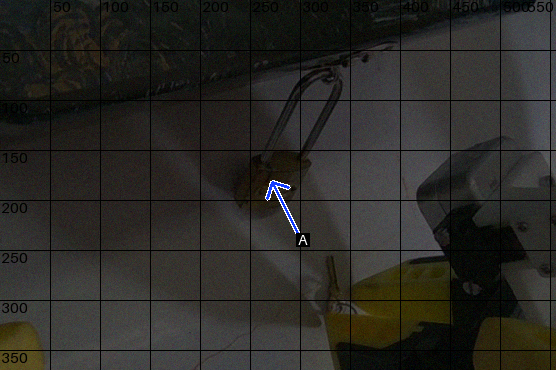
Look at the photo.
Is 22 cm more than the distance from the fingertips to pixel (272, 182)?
yes
